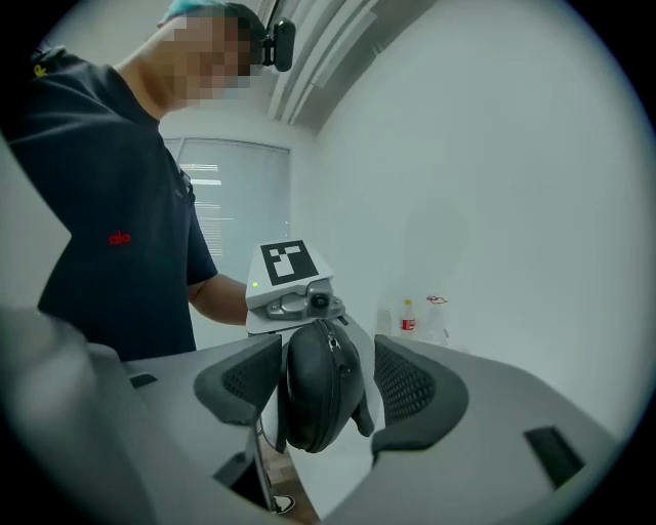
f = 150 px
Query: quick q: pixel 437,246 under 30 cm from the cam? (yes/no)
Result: No
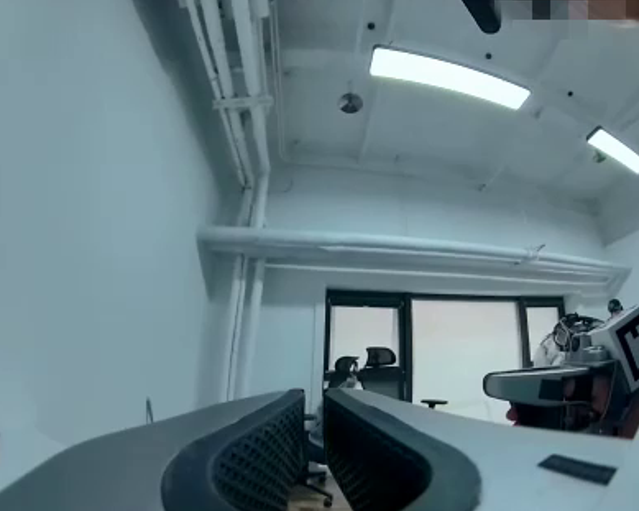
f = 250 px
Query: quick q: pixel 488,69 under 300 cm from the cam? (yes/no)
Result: Yes
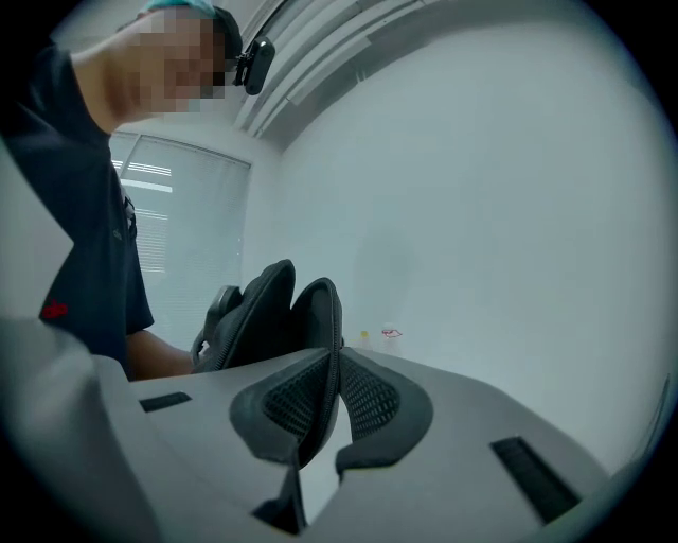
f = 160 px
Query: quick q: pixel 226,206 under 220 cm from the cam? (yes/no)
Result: Yes
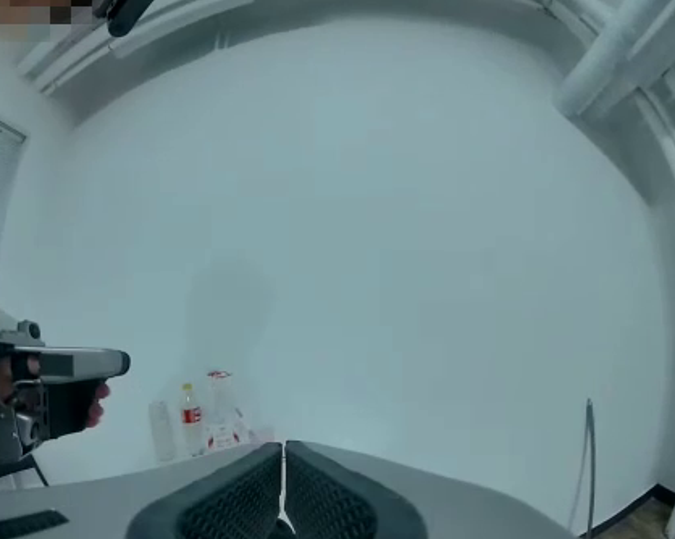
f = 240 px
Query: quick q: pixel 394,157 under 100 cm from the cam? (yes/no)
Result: Yes
